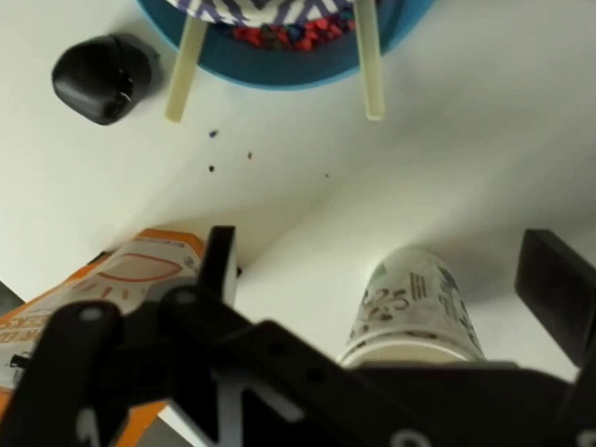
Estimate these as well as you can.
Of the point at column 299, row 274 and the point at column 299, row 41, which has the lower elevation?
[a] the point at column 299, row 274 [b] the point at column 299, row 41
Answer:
a
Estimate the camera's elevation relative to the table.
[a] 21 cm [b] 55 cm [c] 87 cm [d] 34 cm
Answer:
d
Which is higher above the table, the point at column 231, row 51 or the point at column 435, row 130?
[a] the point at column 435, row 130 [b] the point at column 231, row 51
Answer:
b
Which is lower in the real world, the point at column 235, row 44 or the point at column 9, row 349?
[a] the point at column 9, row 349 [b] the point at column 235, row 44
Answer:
b
